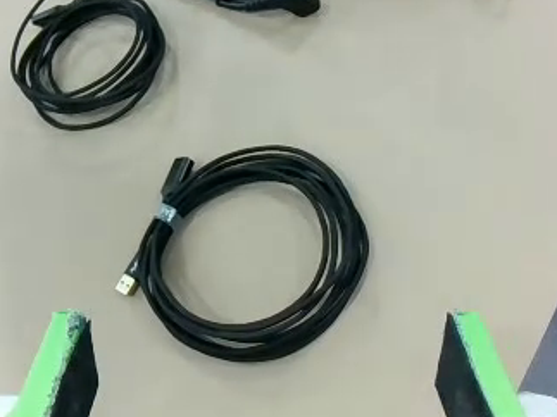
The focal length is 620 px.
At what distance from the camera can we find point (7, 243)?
47.3 centimetres

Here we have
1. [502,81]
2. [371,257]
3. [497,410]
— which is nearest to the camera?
[497,410]

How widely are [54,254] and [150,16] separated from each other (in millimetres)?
222

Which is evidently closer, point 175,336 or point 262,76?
point 175,336

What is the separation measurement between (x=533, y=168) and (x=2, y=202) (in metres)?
0.417

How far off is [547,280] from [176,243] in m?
0.256

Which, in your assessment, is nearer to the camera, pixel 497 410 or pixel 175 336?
pixel 497 410

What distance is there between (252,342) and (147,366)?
7.9 centimetres

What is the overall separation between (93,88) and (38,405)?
42.0cm

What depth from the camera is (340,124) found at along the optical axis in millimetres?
454

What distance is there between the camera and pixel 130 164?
1.566ft

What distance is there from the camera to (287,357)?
0.396 meters

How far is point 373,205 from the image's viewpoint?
0.424 meters

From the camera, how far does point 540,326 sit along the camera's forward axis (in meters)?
0.370

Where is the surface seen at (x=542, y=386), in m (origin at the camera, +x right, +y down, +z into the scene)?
(0.539, 0.367, 1.166)

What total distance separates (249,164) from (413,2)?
7.68 inches

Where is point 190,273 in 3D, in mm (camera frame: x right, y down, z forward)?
(-61, 45, 432)

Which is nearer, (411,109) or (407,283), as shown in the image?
(407,283)

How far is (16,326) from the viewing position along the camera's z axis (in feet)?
1.448

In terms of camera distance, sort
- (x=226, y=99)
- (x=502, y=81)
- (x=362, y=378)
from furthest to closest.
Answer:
(x=226, y=99)
(x=502, y=81)
(x=362, y=378)

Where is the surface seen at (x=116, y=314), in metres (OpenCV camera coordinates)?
(-0.114, 0.076, 0.430)

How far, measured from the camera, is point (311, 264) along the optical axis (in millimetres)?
417

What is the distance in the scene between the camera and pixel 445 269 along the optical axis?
0.398 m
